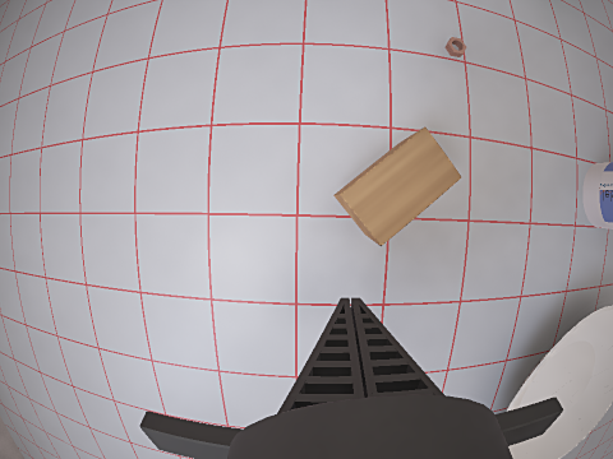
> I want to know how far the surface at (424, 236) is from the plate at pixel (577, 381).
0.191 metres.
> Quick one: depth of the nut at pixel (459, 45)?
0.122 metres.
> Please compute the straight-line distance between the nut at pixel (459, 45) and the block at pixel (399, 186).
0.099 metres.
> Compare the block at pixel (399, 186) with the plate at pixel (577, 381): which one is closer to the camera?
The block.
